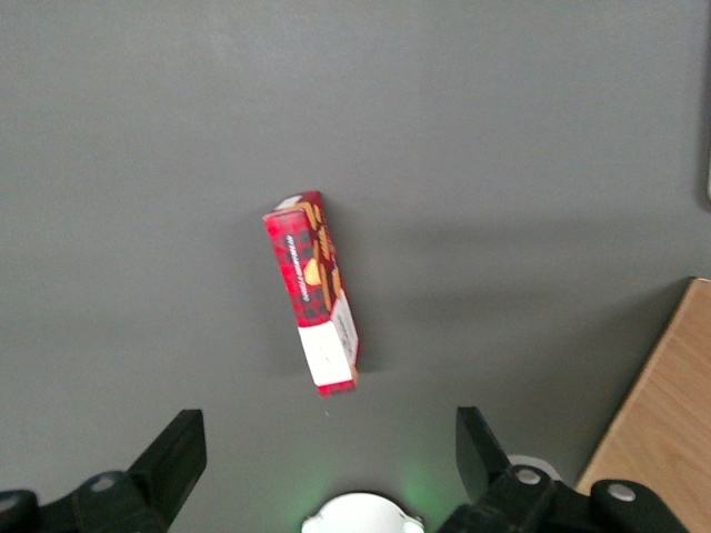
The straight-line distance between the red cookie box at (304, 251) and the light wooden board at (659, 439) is 479 millimeters.
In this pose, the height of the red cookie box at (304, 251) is 102 millimeters.
